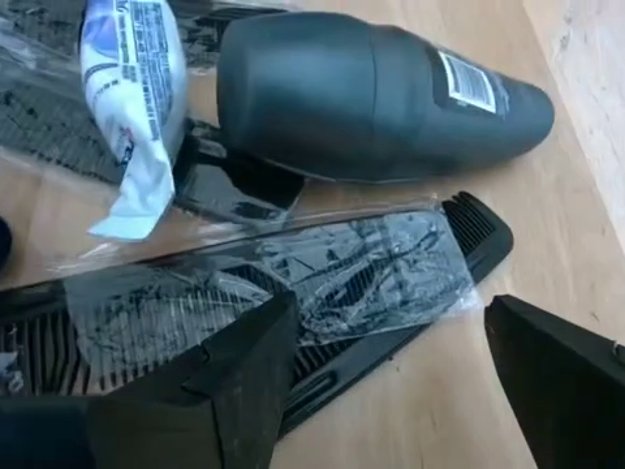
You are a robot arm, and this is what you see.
How far does the wrapped black comb near 203,302 sit from the surface at 42,37? Measure in mm. No need to be exact.
101

I need the actual distance from the surface at 534,154 to the surface at 300,266, not the on-screen one. Measure in mm. No need to be exact.
98

For the surface at 42,37 and the wrapped black comb near 203,302, whose distance to the camera is larger?
surface at 42,37

Which one is closer up, the surface at 300,266 or the surface at 534,154?
surface at 300,266

How far does the surface at 319,60 lie from the point of view of this shot? Measure in mm. No need to be exact.
99

Say the depth of the surface at 123,381. Measure in mm. No need to be exact.
102

